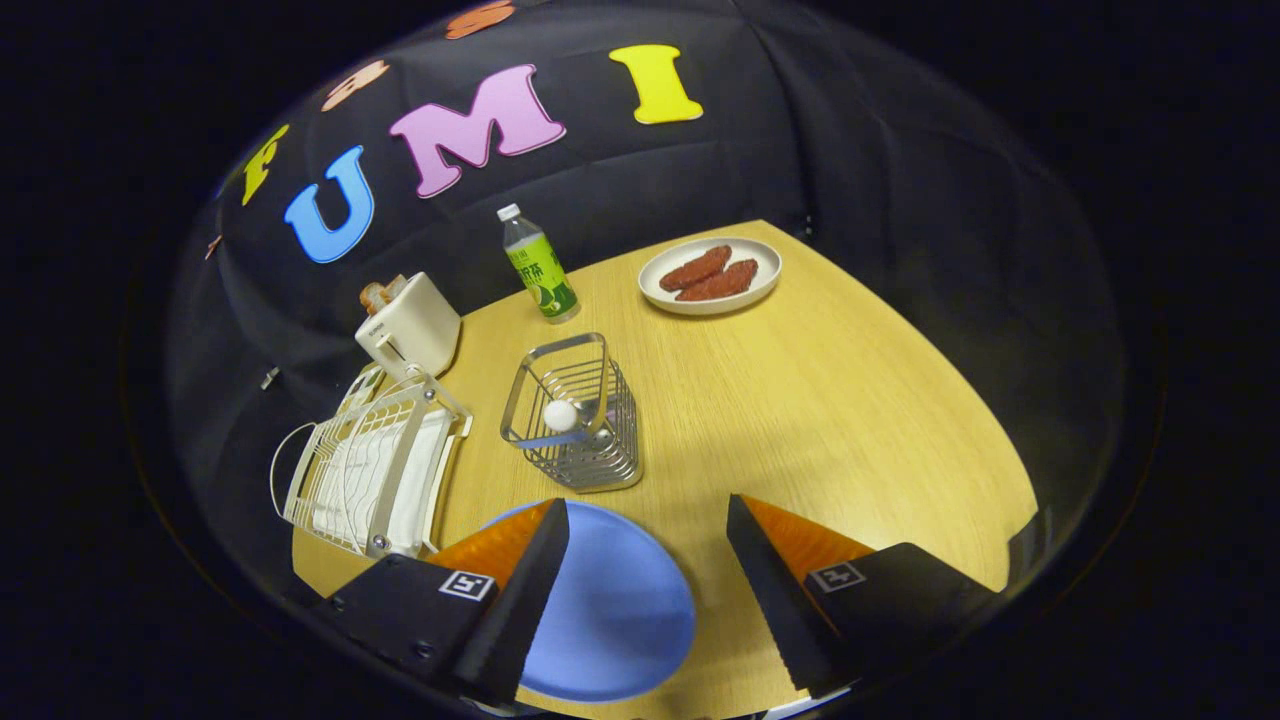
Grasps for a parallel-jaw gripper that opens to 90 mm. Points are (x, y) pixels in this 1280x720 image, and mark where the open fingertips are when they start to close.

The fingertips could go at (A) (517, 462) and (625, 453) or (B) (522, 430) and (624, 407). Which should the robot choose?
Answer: B

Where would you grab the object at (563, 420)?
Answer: [[522, 408], [622, 383]]

